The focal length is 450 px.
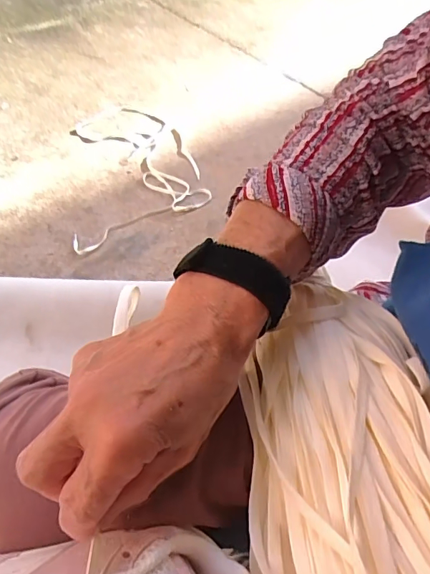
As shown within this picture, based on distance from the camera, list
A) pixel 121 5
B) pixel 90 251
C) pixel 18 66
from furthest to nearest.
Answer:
pixel 121 5 → pixel 18 66 → pixel 90 251

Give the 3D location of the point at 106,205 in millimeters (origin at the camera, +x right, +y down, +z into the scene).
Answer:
(-251, -188, 1027)

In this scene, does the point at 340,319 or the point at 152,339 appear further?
the point at 340,319

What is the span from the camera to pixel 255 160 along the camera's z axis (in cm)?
126.7

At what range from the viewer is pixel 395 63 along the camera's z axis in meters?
0.27

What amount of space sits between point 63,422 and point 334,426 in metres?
0.15

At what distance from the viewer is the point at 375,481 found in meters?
0.25

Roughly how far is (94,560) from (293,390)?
0.472ft

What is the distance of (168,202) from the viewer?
1.04 metres

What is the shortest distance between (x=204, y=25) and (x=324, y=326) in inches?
78.87

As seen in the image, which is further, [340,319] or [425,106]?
[340,319]

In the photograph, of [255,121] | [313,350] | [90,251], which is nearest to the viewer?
[313,350]

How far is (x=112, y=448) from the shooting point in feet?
0.61

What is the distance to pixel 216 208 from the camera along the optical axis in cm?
104.8

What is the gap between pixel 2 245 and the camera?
3.028 ft

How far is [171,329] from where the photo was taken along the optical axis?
0.23m

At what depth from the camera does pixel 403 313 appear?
0.29 meters

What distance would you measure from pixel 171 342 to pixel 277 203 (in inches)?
3.95

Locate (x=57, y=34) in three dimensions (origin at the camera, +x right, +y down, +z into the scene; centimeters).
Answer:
(-62.2, -99.4, 174.9)

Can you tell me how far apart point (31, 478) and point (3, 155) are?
1128mm

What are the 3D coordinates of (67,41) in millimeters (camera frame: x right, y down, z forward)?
(-562, -932, 1689)

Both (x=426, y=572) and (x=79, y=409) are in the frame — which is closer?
(x=79, y=409)

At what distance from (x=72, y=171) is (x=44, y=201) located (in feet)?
0.45
